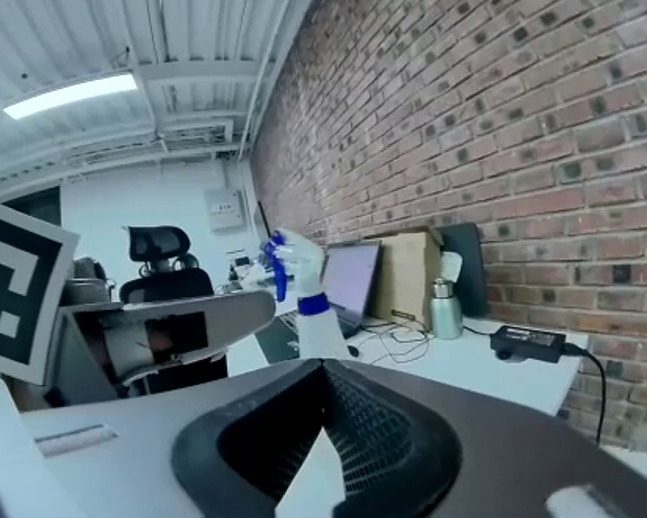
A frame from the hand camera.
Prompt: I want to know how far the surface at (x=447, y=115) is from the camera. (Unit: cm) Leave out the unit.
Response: 56.8

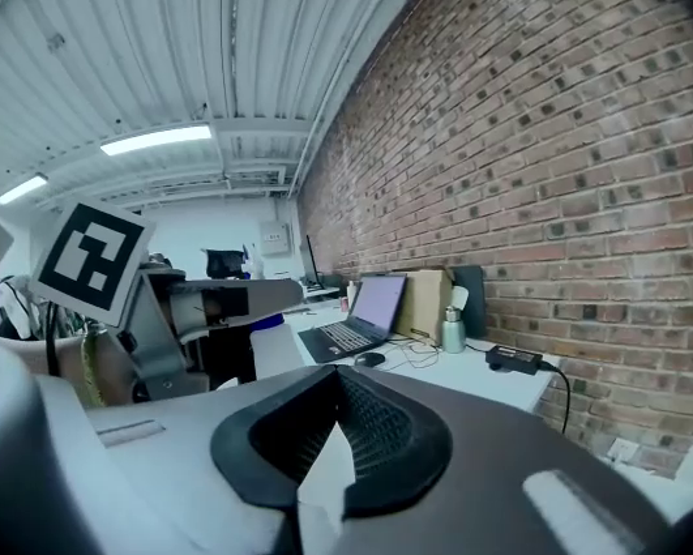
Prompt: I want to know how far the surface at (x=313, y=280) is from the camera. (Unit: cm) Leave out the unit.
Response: 147.6

